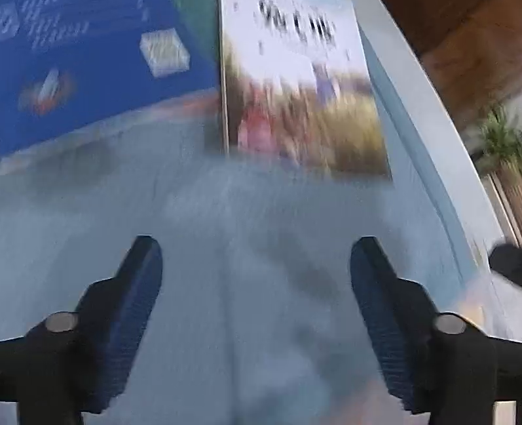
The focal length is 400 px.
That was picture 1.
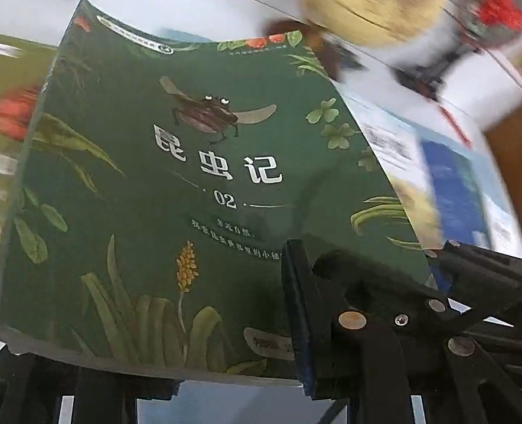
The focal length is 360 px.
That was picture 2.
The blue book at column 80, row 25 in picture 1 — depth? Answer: Somewhere near 23 cm.
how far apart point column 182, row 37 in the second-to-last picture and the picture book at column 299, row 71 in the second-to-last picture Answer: Roughly 10 cm in a straight line.
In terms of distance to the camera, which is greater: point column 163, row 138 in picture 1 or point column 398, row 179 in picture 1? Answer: Point column 398, row 179 in picture 1 is farther.
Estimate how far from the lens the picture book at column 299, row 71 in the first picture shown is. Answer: Roughly 32 cm.
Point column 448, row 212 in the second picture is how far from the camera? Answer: About 47 cm.
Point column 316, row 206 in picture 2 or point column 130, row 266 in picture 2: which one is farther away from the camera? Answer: Point column 316, row 206 in picture 2, I'd say.
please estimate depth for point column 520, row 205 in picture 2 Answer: That's 76 cm.
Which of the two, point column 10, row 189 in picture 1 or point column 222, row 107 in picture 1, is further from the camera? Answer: Point column 222, row 107 in picture 1.
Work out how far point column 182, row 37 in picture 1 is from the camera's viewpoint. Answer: Maybe 27 cm.
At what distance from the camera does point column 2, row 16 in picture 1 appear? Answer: 21 cm from the camera.
